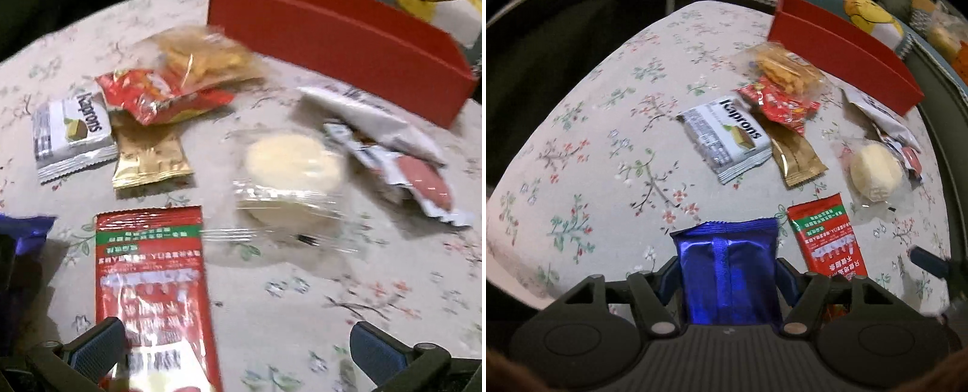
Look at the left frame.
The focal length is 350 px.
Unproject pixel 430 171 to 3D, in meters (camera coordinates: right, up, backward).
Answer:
(0.143, 0.023, -0.238)

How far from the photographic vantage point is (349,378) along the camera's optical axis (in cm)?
15.6

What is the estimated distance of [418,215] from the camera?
0.237 m

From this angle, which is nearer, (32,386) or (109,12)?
(32,386)

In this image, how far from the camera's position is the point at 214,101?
26.9cm

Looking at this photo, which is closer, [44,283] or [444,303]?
[44,283]

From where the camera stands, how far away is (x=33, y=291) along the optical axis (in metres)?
0.157

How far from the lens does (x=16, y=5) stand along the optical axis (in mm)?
452

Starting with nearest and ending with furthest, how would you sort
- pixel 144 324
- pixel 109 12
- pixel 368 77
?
pixel 144 324 → pixel 368 77 → pixel 109 12

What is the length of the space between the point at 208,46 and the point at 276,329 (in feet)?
0.780

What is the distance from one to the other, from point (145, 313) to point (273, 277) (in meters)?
0.073

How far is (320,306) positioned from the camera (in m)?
0.182

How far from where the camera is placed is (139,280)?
0.176 m

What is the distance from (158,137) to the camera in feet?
0.777

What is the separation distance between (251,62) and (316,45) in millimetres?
75

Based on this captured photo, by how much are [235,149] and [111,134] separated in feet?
0.291

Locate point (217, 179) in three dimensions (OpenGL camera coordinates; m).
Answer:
(-0.015, 0.011, -0.232)

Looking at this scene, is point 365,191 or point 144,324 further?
point 365,191

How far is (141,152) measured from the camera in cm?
22.4

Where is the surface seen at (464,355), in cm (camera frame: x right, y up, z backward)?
(14.0, -9.3, -16.9)

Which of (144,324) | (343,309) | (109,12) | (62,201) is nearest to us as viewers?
(144,324)

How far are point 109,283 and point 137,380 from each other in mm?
54

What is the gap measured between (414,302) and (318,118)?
0.173m
